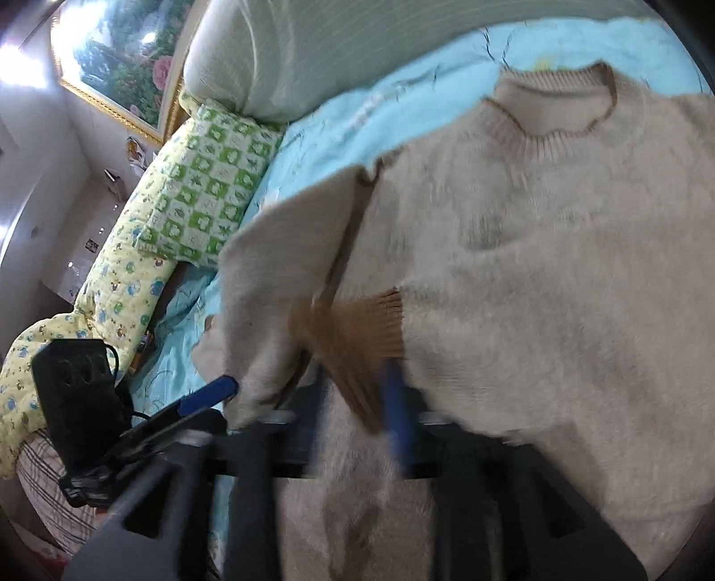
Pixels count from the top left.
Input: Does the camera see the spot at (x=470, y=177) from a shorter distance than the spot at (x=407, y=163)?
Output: yes
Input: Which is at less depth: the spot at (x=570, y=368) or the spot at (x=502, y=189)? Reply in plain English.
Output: The spot at (x=570, y=368).
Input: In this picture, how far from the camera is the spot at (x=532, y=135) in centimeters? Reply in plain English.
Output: Around 13.7 cm.
